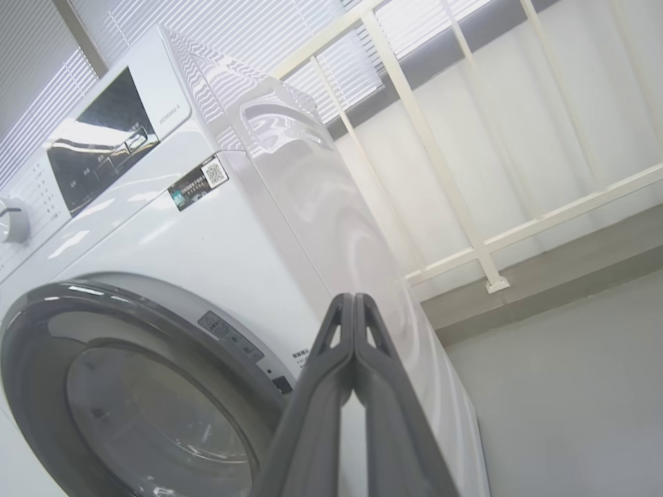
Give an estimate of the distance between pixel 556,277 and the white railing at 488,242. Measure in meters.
0.237 meters
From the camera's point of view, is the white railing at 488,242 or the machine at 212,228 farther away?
the white railing
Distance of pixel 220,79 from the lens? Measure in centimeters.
39.8 centimeters
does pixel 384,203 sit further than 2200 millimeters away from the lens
nope
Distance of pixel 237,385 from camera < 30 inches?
yep
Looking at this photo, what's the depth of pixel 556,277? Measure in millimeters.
1054 millimeters
